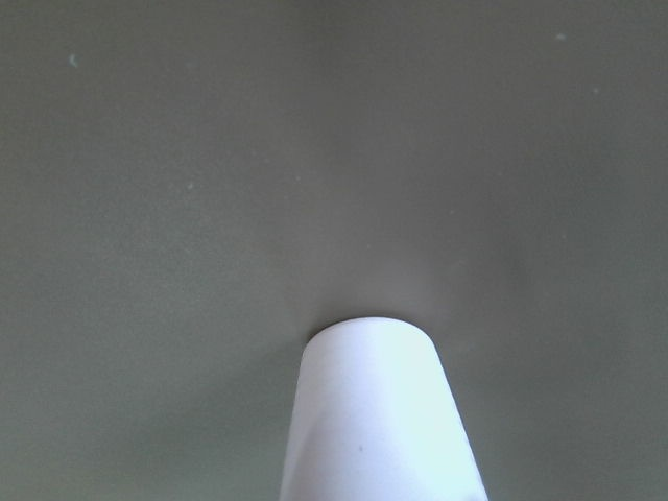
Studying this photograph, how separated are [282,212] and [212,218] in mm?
22

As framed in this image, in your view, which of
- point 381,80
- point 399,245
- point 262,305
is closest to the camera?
point 381,80

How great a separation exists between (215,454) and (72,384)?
10.9 centimetres

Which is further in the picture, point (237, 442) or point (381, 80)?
point (237, 442)

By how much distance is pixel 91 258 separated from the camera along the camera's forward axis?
16.6 cm

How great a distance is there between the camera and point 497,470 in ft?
1.141

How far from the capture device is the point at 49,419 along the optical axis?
0.256m

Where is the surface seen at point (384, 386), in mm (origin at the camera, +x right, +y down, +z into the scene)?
(18, 47, 170)

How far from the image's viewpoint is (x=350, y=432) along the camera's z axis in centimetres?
15.8

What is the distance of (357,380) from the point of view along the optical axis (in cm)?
17.3

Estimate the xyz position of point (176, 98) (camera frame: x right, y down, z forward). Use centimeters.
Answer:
(-4.0, -3.9, 12.3)

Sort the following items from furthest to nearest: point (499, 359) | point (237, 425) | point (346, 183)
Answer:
point (237, 425) → point (499, 359) → point (346, 183)

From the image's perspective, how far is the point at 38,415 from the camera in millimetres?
254

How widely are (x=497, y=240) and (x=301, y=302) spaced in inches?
3.00

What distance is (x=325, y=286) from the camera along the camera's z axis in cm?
18.3

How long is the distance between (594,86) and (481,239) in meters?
0.059

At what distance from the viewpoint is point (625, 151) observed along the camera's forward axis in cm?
14.1

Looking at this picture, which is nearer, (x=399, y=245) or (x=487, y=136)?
(x=487, y=136)

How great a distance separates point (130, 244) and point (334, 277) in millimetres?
71

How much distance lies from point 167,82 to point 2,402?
0.687 ft

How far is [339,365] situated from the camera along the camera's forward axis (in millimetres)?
181

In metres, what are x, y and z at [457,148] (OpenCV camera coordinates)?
(0.035, -0.030, 0.138)
